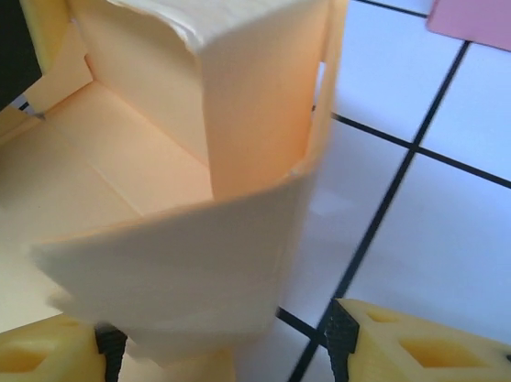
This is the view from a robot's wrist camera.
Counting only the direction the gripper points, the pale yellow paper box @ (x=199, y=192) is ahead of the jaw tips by 0.081 meters.
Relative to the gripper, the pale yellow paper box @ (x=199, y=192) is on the left.
